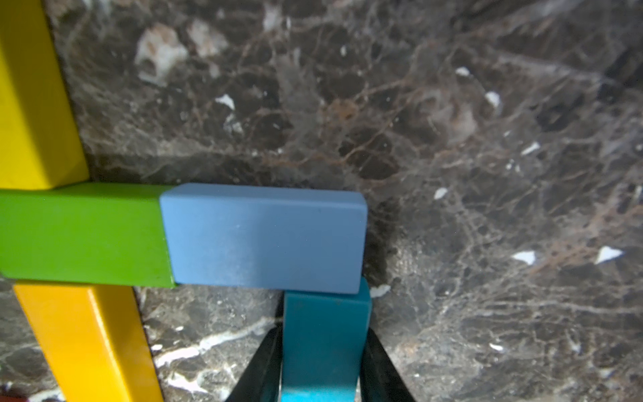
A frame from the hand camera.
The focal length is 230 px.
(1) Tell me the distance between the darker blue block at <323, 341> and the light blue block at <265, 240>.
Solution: 4.0 cm
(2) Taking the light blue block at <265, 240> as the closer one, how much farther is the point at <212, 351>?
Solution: 3.5 cm
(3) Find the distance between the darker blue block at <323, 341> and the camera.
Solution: 7.8 cm
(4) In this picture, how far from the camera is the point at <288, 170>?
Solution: 7.6 cm
